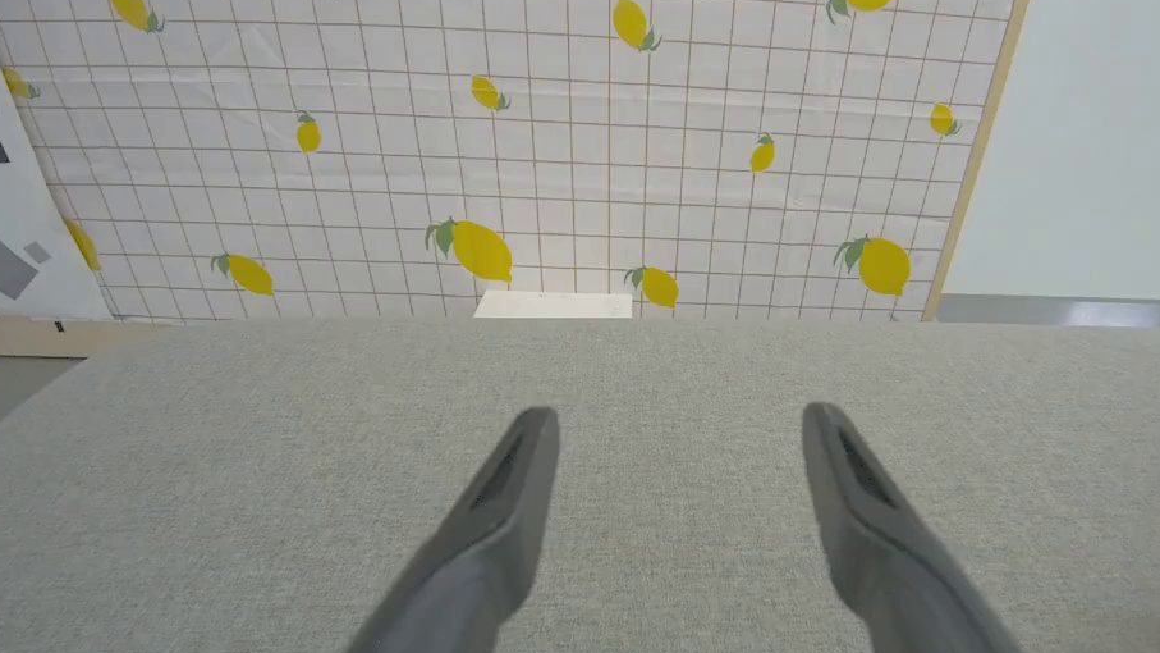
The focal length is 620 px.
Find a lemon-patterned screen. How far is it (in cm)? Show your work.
Pixel: (508, 136)
Endpoints: (28, 131), (979, 131)
Size in pixels = 979 - 28 = 951 px
Actual size ≈ 123.9 cm
Distance from the camera = focal length · actual size / size in pixels = 620 · 123.9 / 951 = 80.8 cm
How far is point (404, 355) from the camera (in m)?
0.362
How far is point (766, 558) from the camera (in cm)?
23.6
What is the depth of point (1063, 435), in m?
0.312
